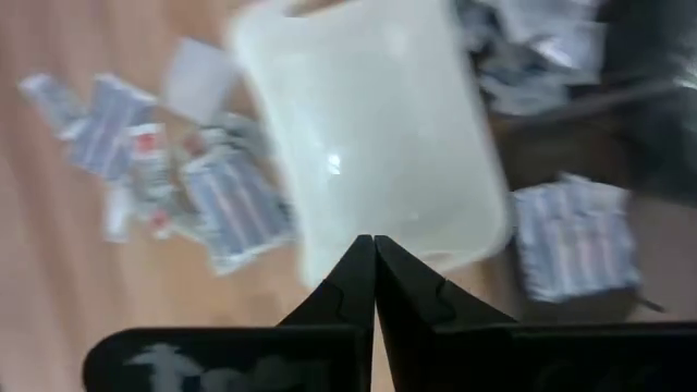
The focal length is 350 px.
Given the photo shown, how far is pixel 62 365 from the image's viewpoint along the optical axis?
33.6 cm

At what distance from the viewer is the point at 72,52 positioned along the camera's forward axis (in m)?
0.309

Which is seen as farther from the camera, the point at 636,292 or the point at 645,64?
the point at 636,292

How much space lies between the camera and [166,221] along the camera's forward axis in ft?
1.045

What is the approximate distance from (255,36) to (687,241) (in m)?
0.379

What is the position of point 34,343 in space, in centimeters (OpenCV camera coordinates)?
(-29.9, 14.3, 33.6)

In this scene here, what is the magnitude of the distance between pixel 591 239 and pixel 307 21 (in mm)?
275

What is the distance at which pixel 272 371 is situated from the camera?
0.034 meters

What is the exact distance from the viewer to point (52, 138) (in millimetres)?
314

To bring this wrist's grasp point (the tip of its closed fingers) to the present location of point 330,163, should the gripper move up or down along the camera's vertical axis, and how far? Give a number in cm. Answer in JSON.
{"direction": "up", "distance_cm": 4.5}

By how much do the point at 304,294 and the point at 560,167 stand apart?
246 millimetres

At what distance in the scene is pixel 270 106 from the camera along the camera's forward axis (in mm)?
301

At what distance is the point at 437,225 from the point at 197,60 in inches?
9.75

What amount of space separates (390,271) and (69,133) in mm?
353

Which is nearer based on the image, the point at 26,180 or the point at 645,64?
the point at 645,64

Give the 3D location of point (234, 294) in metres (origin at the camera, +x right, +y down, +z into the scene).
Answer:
(-0.103, 0.091, 0.324)

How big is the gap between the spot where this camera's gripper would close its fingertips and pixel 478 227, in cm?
15.3

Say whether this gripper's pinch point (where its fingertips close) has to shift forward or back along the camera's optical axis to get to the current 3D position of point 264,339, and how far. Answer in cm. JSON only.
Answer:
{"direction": "back", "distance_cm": 7.5}

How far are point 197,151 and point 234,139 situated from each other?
34 millimetres

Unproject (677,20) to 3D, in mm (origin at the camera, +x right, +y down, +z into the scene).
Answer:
(211, -111, 224)

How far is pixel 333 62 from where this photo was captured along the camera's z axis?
29.6 cm

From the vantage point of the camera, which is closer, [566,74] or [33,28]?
[566,74]

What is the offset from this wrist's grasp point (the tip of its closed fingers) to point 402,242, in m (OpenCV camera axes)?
(0.037, 0.022, 0.193)

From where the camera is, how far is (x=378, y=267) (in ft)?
0.291

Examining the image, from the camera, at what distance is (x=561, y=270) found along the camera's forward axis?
0.937 ft
